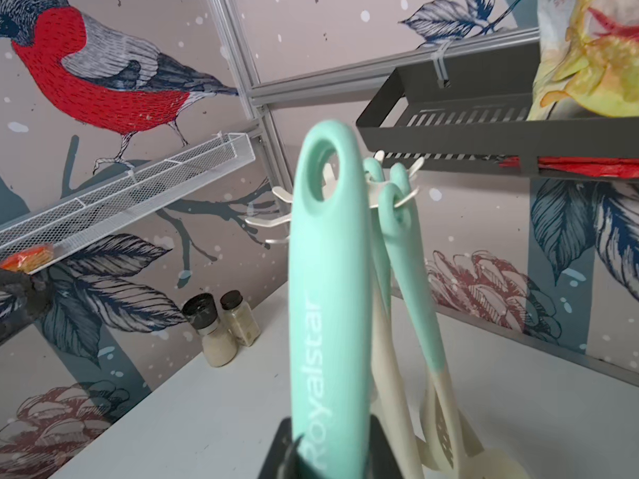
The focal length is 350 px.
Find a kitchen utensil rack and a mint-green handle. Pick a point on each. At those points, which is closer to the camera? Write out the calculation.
Kitchen utensil rack: pixel (467, 100), depth ~ 45.0 cm
Mint-green handle: pixel (331, 225), depth ~ 8.1 cm
Comparison: 8.1 < 45.0
Answer: mint-green handle
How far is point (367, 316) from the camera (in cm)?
7.9
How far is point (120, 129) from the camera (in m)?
0.65
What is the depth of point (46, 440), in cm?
63.5
